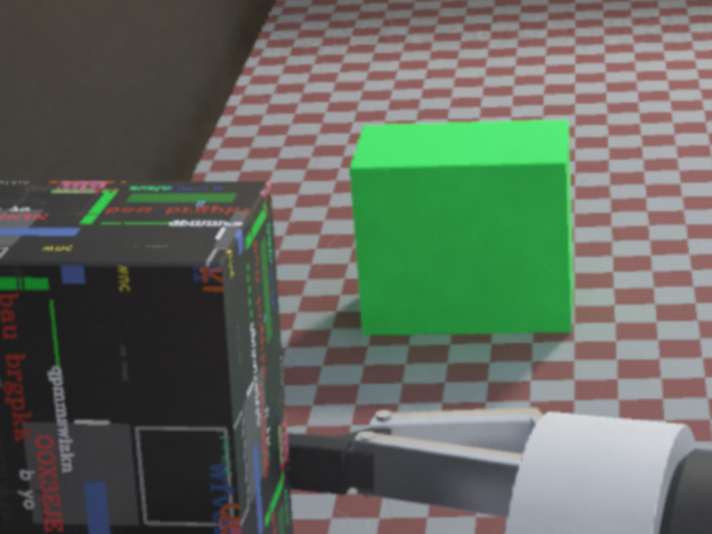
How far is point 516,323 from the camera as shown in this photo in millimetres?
844

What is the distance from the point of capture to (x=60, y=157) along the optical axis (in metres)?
0.838

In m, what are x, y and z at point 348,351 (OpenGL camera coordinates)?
(-0.003, -0.036, -0.842)

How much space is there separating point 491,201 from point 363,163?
0.183 feet

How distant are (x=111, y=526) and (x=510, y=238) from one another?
1.163 ft

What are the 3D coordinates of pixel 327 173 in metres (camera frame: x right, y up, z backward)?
(-0.015, 0.048, -1.035)

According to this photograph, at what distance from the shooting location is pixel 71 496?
50.5cm

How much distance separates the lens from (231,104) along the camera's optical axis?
114.6cm

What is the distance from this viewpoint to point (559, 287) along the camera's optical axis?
83.5 cm

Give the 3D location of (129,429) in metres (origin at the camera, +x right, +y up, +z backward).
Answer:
(-0.056, -0.040, -0.496)

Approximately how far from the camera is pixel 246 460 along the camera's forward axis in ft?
1.665

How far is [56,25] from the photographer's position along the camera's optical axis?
0.838m

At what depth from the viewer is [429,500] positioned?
55.9 centimetres

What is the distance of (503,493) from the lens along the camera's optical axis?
54.8 centimetres
